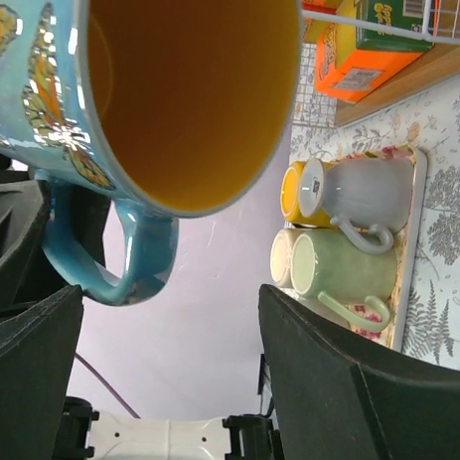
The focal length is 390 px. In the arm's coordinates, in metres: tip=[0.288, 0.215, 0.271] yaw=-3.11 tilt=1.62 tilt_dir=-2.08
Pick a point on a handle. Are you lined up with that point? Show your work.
Handle: at (375, 302)
Spot straight below the gripper: (169, 293)
Gap right in the image ≈ -0.111 m (measured in the arm's xy plane; from this camera angle, the point appears right of the landing spot)
Gap up in the image ≈ 0.244 m (measured in the arm's xy plane; from this camera angle, the point appears below the landing spot)
Image right, in the arm's axes = (cos(yaw), sin(yaw)) = (cos(-3.11), sin(-3.11)) = (-1.000, -0.032)
Image up, in the arm's axes = (-sin(yaw), cos(yaw)) = (0.032, -1.000)
Move = gap right × image right + gap up × image up = -0.111 × (-1.000, -0.032) + 0.244 × (0.032, -1.000) = (0.119, -0.240) m
Goal = tip + move = (0.288, 0.215) + (0.119, -0.240) = (0.407, -0.025) m
Length of the move = √(0.119² + (-0.240)²) = 0.268 m
Lined up (within 0.02 m)? 0.268 ≥ 0.02, so no
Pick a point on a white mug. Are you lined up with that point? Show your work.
White mug: at (364, 193)
Spot straight below the gripper: (169, 293)
Gap right in the image ≈ 0.003 m
Gap up in the image ≈ 0.259 m
Image right, in the arm's axes = (cos(yaw), sin(yaw)) = (cos(-3.11), sin(-3.11)) = (-1.000, -0.032)
Image up, in the arm's axes = (-sin(yaw), cos(yaw)) = (0.032, -1.000)
Move = gap right × image right + gap up × image up = 0.003 × (-1.000, -0.032) + 0.259 × (0.032, -1.000) = (0.005, -0.259) m
Goal = tip + move = (0.288, 0.215) + (0.005, -0.259) = (0.293, -0.044) m
Length of the move = √(0.005² + (-0.259)²) = 0.259 m
Lined up (within 0.02 m)? 0.259 ≥ 0.02, so no
